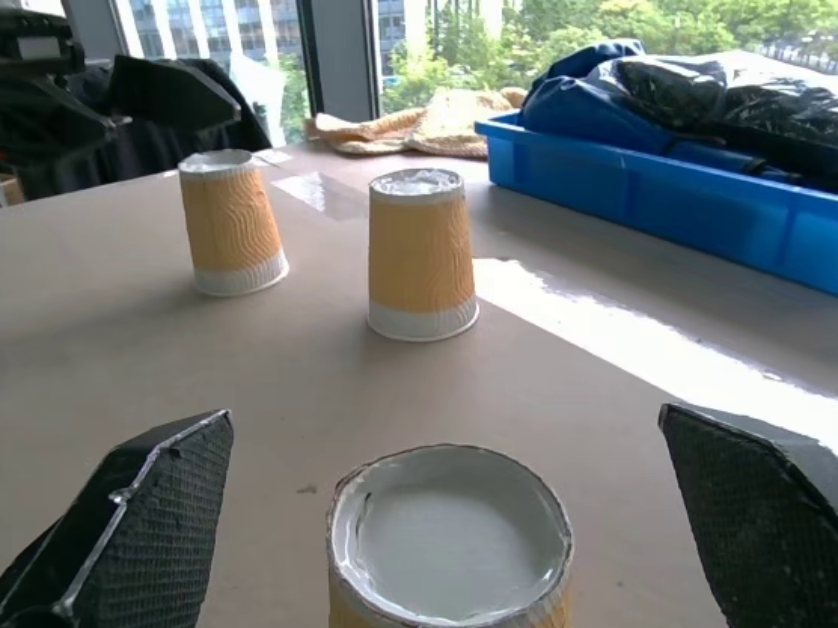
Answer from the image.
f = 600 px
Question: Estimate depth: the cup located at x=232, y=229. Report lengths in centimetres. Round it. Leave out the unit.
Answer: 40

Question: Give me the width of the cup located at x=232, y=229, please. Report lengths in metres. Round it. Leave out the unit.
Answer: 0.06

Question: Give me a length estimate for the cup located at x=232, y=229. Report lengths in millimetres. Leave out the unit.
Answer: 98

